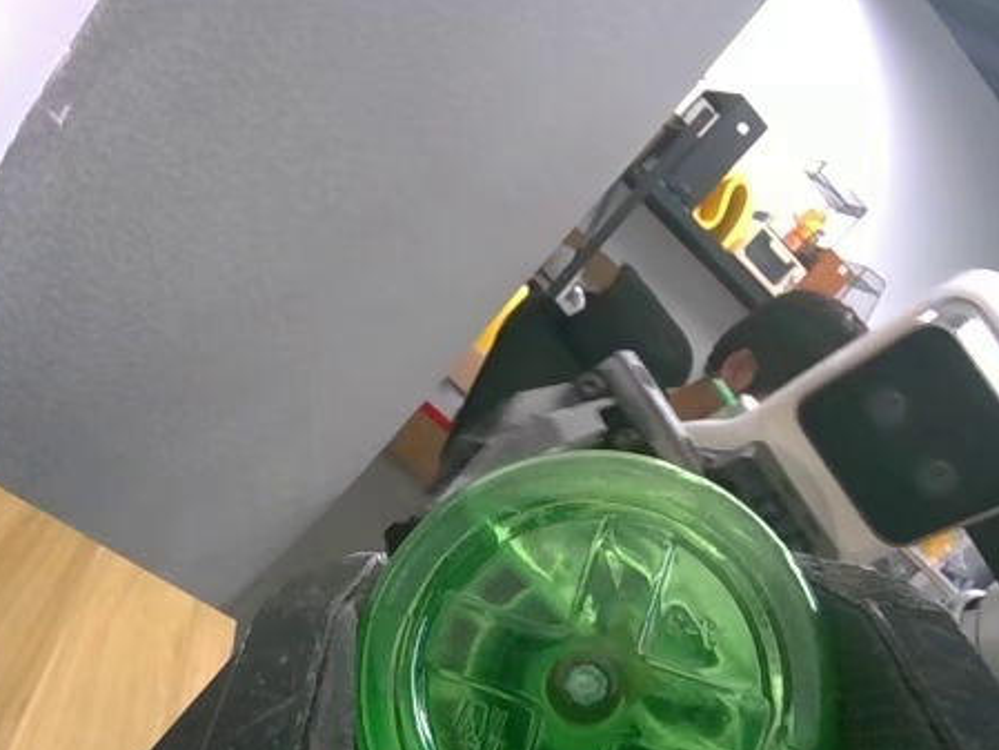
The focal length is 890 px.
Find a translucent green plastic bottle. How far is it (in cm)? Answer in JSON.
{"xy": [595, 711], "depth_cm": 8.5}
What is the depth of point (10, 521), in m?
0.51
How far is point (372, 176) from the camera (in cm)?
70.7
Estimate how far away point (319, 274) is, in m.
0.74
